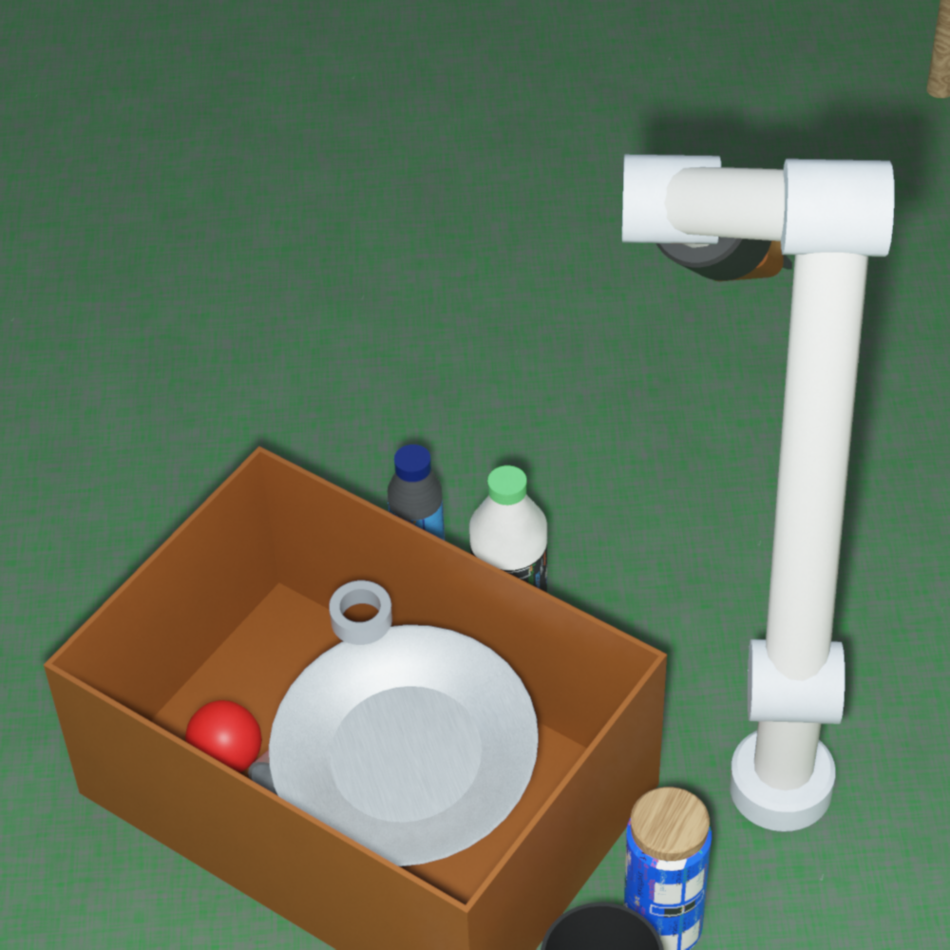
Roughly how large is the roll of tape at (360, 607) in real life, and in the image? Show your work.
Real size ~ 5.0 cm
Opposite edges: (360, 581), (360, 644)
Apparent size = 644 - 581 = 63 px
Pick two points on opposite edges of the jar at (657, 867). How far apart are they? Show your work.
Real size ~ 5.9 cm
Opposite edges: (625, 864), (707, 872)
Apparent size = sqrt((707 - 625)**2 + (872 - 864)**2) = 82 px
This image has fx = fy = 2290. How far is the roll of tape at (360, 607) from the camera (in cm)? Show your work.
Depth = focal length * real size / apparent size = 2290 * 5.0 / 63 = 181.7 cm
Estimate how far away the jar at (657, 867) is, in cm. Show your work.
Depth = focal length * real size / apparent size = 2290 * 5.9 / 82 = 164.8 cm
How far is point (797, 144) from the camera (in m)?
2.315
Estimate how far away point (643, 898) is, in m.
1.648
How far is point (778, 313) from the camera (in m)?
2.156
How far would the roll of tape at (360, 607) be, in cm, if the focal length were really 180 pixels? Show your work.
Depth = focal length * real size / apparent size = 180 * 5.0 / 63 = 14.3 cm
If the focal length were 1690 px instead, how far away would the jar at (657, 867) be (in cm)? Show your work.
Depth = focal length * real size / apparent size = 1690 * 5.9 / 82 = 121.6 cm
